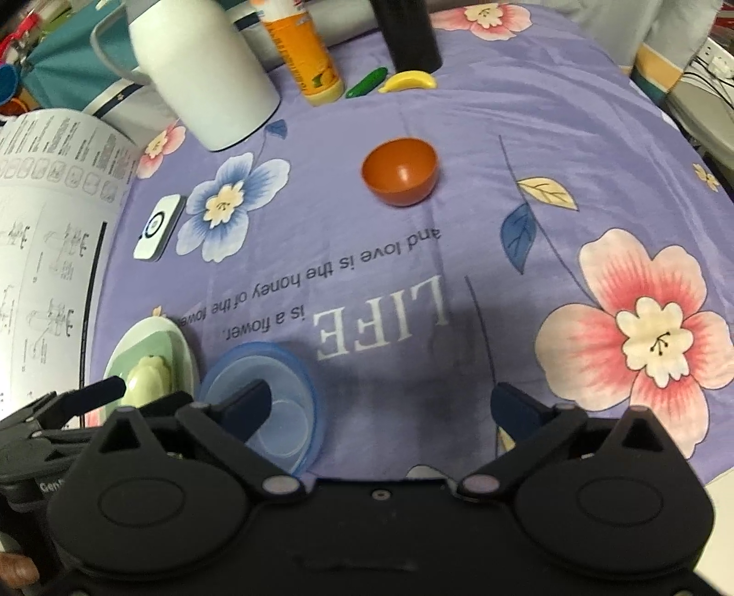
Could you tell me how far apart the spot at pixel [651, 285] and the black cylinder at [408, 31] really are? Answer in a sentence. A straight line from the spot at pixel [651, 285] to the black cylinder at [408, 31] would be 37.1 cm long.
how far between the orange bottle at [305, 50] and the white jug at [202, 69]
Answer in a sentence. distance from the orange bottle at [305, 50] to the white jug at [202, 69] is roughly 13.8 cm
Length of the straight line joining the spot at pixel [132, 189] and the small orange bowl at [399, 171]? Answer in a sentence. The distance of the spot at pixel [132, 189] from the small orange bowl at [399, 171] is about 50.5 cm.
Pick the farther one: the white jug at [202, 69] or the spot at pixel [542, 475]. Answer in a sentence. In terms of distance to the camera, between the white jug at [202, 69] and the spot at pixel [542, 475] the larger belongs to the white jug at [202, 69].
